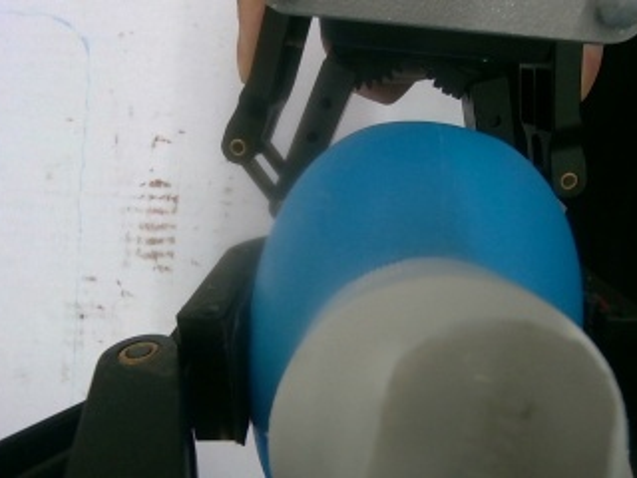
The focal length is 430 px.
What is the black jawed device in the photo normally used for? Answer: It is used for gripping and holding objects.
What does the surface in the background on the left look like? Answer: White with brownish marks
Need to know if the pale grey cap at (444, 389) is further from the camera than the surface at (196, 154). Answer: No.
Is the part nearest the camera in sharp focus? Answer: No, the part nearest the camera looks soft and blurry.
